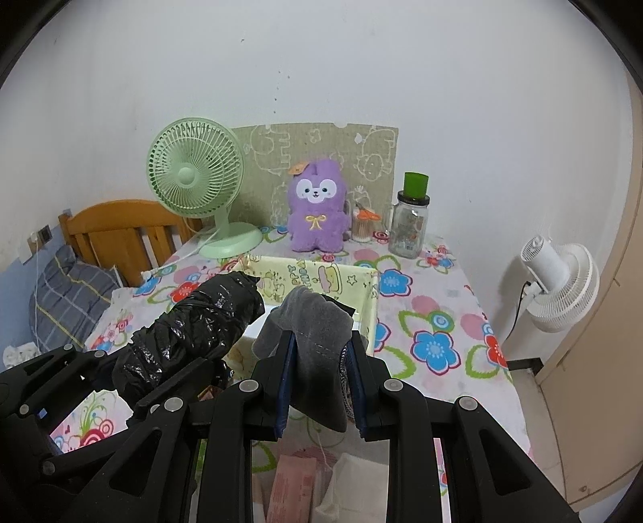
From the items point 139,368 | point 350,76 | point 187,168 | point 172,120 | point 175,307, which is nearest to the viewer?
point 139,368

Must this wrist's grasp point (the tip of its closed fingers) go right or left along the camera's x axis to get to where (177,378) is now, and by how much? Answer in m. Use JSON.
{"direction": "left", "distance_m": 0.069}

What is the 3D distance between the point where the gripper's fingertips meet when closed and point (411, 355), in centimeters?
24.2

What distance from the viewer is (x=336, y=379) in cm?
10.4

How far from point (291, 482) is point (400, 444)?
0.213 m

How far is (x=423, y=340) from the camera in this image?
341 mm

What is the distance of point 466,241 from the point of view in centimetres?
63.3

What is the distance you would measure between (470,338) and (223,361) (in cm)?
36.4

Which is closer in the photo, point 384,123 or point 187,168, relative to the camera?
point 187,168

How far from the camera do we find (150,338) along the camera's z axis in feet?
0.351

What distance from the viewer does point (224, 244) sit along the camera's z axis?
55.7 cm

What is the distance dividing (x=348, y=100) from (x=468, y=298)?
51.0 centimetres

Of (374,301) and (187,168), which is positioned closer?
(374,301)

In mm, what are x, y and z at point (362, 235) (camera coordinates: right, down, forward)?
(105, -96, 591)

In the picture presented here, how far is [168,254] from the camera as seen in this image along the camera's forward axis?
0.744m

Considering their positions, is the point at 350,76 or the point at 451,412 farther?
the point at 350,76

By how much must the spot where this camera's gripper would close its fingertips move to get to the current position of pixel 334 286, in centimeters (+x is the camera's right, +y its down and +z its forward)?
(2.0, -2.2, 21.6)

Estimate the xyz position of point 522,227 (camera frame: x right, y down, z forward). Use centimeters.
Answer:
(63.2, -14.8, 57.0)

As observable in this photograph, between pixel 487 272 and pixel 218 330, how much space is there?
81.5cm

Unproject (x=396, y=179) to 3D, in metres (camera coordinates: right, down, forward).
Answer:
(0.194, -0.242, 0.572)

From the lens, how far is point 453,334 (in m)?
0.347

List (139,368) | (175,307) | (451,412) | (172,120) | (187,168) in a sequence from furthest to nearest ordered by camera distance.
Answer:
1. (172,120)
2. (187,168)
3. (175,307)
4. (139,368)
5. (451,412)

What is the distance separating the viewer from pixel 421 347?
1.086 ft

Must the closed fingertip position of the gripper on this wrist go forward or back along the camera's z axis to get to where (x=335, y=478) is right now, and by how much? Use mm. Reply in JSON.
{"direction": "forward", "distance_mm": 45}

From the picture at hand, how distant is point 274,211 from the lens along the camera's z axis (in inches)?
26.07

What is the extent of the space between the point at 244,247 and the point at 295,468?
478 millimetres

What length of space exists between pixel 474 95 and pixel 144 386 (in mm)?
761
